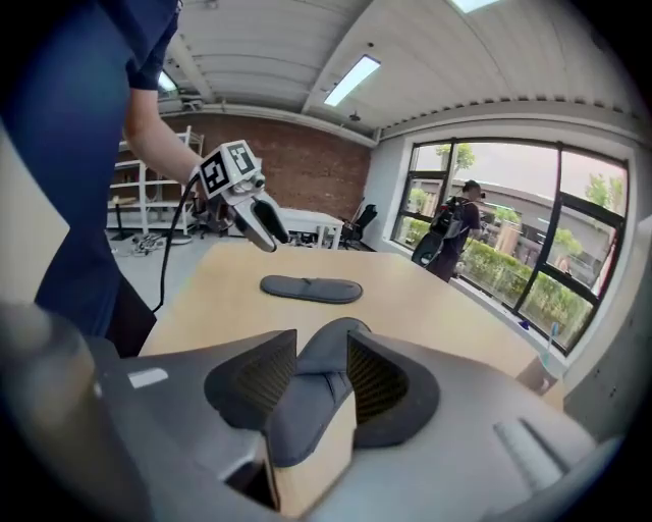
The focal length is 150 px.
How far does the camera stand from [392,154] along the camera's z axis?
8.775ft

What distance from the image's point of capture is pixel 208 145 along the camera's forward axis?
2.173m

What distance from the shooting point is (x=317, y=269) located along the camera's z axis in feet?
1.679

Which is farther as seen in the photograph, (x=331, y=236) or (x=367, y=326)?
(x=331, y=236)

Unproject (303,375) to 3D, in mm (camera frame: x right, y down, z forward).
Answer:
(-29, 162, 175)

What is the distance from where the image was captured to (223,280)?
1.139ft

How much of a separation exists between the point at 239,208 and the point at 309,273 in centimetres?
29.8

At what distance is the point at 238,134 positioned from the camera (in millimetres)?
2288

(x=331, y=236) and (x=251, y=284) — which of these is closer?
(x=251, y=284)

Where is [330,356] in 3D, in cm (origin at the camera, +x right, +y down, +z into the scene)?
(0.8, 14.8, 20.3)

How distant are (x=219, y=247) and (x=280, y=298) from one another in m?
0.366

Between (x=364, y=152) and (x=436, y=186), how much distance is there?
191.1 centimetres

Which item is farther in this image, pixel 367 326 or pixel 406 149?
pixel 406 149

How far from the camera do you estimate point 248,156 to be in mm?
222

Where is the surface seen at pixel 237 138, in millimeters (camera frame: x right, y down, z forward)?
(-1700, -2303, 2318)

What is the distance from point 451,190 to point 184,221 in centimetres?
454.9

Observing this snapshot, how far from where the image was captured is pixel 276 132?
250.4 cm

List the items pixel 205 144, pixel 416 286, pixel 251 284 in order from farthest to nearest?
1. pixel 205 144
2. pixel 416 286
3. pixel 251 284

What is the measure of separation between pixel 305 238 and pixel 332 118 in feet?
8.543

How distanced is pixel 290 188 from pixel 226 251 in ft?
9.741

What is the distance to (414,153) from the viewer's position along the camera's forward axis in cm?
241.4

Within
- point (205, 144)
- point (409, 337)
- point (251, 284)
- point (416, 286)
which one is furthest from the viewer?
point (205, 144)

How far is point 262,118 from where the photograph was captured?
2.292 m
